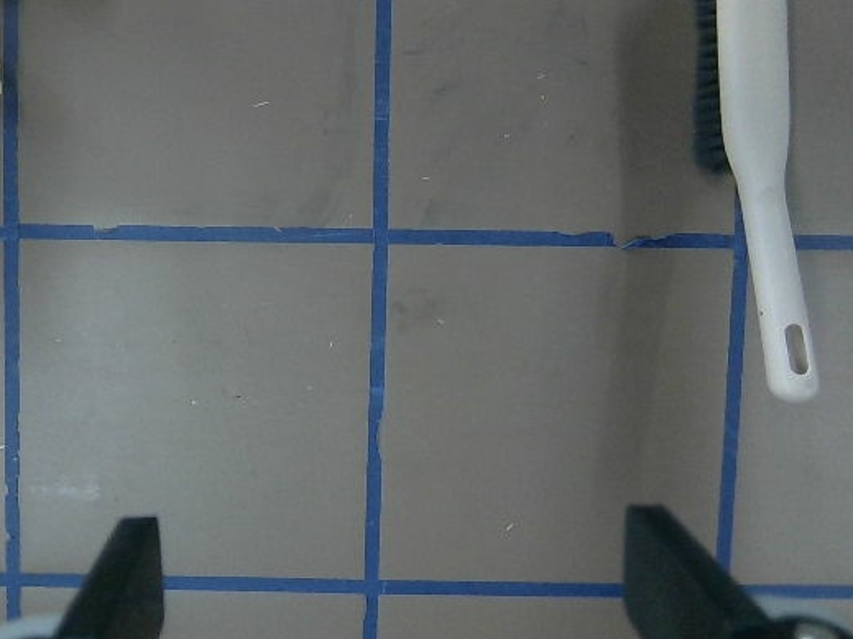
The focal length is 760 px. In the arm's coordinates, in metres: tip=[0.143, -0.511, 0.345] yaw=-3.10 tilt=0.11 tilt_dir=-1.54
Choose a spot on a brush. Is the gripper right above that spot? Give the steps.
Brush: at (755, 104)
Where the gripper would land: (353, 342)
Offset right in the image ≈ 0.234 m
Offset up in the image ≈ 0.140 m
Image right, in the arm's axes = (cos(yaw), sin(yaw)) = (cos(-3.10), sin(-3.10)) = (-0.999, -0.042)
Image up, in the arm's axes = (-sin(yaw), cos(yaw)) = (0.042, -0.999)
Move = offset right · image right + offset up · image up = 0.234 · (-0.999, -0.042) + 0.140 · (0.042, -0.999) = (-0.228, -0.150) m
Goal = tip + move = (0.143, -0.511) + (-0.228, -0.150) = (-0.085, -0.661) m
Distance to move = √((-0.228)² + (-0.150)²) = 0.273 m
Lined up (within 0.02 m)? 0.273 ≥ 0.02, so no
